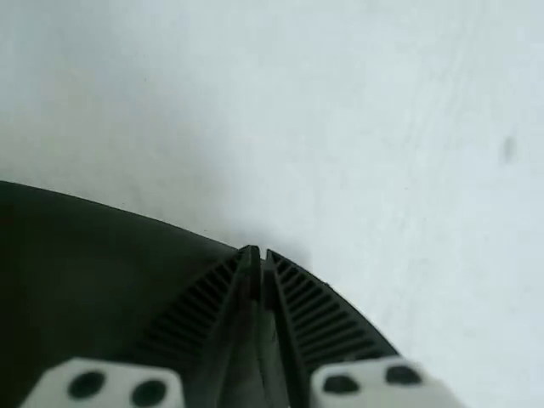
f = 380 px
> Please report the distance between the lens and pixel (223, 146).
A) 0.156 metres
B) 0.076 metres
A) 0.156 metres
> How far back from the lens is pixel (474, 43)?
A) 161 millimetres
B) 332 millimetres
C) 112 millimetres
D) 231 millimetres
A) 161 millimetres
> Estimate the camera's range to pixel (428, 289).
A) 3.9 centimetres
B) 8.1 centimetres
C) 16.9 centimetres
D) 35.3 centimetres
C) 16.9 centimetres
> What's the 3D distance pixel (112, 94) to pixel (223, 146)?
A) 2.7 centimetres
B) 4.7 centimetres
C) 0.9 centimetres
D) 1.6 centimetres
B) 4.7 centimetres
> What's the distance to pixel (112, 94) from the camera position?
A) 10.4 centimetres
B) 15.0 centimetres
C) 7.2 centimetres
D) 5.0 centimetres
B) 15.0 centimetres
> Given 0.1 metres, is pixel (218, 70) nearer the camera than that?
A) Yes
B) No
B) No
